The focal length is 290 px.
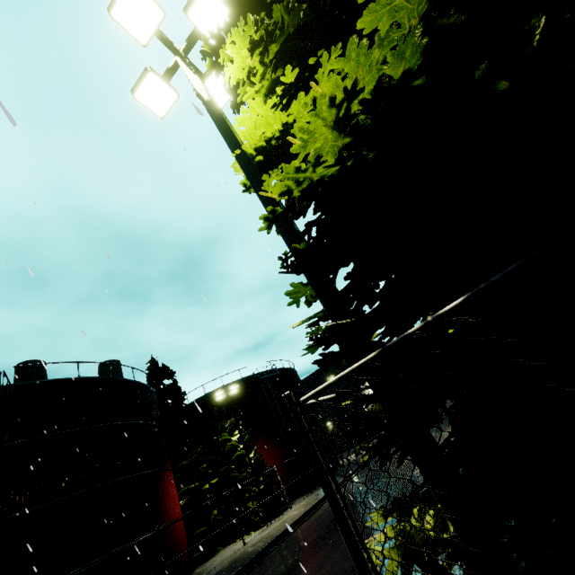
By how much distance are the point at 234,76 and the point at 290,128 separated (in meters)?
2.02

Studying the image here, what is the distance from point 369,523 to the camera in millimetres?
3094

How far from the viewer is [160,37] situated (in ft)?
17.4

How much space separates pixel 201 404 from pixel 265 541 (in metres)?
15.9

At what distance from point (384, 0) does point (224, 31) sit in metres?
4.18

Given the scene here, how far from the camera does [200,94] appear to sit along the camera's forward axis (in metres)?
4.80

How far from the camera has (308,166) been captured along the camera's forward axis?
2.72m

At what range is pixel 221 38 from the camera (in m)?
5.38

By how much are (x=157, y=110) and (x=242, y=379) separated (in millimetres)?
29192

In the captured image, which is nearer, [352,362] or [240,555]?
[240,555]

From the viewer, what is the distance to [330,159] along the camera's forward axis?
9.34ft

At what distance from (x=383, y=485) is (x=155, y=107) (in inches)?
717

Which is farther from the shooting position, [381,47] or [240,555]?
[240,555]

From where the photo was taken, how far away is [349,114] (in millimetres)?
2541

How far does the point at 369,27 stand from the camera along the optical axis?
96.7 inches

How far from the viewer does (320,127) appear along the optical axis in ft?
8.59

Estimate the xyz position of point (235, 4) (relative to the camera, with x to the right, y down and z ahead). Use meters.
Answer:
(-0.88, -4.83, 4.92)

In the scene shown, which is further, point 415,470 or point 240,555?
point 240,555

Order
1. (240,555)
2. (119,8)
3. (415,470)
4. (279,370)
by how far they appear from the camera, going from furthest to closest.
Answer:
(279,370), (240,555), (415,470), (119,8)

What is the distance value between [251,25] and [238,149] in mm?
2559

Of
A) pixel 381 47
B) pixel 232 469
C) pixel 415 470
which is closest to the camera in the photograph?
pixel 381 47

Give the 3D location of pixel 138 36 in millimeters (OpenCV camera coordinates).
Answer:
(-2659, -4490, 5141)

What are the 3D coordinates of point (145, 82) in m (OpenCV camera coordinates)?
(-2.82, -4.06, 5.69)
